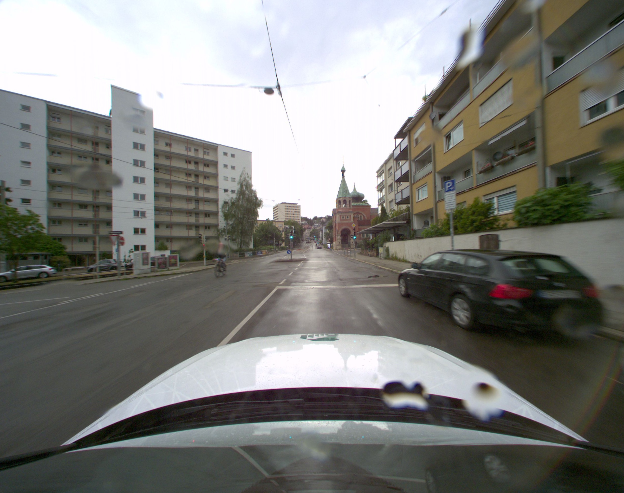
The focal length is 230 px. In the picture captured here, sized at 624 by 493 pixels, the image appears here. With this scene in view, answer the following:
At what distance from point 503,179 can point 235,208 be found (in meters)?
43.9

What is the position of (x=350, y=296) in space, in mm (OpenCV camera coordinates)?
(1002, 1488, 6907)

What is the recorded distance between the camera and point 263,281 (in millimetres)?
10041

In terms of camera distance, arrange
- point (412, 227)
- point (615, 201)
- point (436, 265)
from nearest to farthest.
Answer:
point (436, 265)
point (615, 201)
point (412, 227)

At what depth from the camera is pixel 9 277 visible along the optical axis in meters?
23.0

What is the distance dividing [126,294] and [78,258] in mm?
47800

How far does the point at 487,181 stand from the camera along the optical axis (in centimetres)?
1399

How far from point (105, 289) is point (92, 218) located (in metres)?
41.4

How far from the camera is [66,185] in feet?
123

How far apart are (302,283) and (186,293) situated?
4.05m

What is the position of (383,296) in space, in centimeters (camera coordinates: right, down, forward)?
(186, 143, 652)

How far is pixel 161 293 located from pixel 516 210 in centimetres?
1259

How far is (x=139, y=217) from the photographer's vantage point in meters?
38.0

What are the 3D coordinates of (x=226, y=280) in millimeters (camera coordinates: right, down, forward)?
(-4169, 1623, 10821)

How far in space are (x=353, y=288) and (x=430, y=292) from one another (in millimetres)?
3096

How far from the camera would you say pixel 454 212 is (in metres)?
12.9

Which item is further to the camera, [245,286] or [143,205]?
[143,205]

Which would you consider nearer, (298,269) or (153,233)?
(298,269)

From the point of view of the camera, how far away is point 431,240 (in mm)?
14490

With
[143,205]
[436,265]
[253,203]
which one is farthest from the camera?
[253,203]

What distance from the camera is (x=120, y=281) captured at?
1308 centimetres

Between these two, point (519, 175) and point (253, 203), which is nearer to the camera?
point (519, 175)

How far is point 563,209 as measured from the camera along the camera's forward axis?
22.8 ft
